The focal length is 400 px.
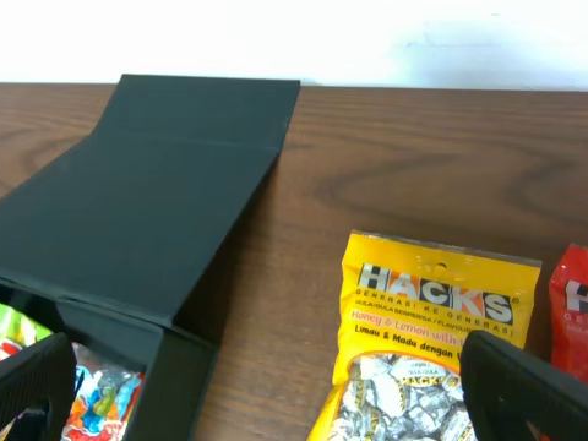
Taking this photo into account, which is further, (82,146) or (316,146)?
(82,146)

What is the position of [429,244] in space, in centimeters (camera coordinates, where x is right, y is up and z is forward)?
(8.8, -1.6, 26.7)

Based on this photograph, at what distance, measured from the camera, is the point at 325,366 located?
0.26 m

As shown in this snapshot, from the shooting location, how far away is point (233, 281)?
0.30 metres

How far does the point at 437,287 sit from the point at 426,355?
1.71 inches

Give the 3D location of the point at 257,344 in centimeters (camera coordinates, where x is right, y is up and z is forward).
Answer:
(-2.5, -8.6, 27.5)

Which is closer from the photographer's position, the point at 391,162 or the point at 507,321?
the point at 507,321

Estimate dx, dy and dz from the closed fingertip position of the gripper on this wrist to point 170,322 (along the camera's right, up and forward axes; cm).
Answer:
(-5.8, -2.0, 11.2)

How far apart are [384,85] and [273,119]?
11.3cm

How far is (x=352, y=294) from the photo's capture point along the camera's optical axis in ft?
0.82

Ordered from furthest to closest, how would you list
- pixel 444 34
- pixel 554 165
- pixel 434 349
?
pixel 444 34 > pixel 554 165 > pixel 434 349

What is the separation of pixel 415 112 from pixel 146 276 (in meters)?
0.25

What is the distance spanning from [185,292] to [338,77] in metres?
0.26

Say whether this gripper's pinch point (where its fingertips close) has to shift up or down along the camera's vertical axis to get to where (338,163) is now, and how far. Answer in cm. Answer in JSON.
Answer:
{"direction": "up", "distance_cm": 8.0}

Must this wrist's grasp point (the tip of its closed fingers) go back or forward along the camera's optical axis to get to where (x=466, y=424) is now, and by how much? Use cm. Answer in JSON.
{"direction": "forward", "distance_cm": 12.1}

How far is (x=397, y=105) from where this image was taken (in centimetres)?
33.8

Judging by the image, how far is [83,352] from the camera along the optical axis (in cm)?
28.1

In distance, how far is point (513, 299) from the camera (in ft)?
0.80

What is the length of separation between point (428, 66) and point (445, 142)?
8.5 centimetres

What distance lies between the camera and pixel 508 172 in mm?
297

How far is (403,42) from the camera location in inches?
13.49

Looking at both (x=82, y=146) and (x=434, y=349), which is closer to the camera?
(x=434, y=349)

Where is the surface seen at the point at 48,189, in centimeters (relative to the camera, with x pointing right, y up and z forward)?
(-20.2, 2.6, 31.0)

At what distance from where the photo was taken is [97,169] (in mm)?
333

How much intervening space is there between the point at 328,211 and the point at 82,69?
35.4cm

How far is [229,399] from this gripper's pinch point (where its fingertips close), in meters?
0.19

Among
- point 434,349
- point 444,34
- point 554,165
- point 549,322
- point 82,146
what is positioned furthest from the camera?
point 82,146
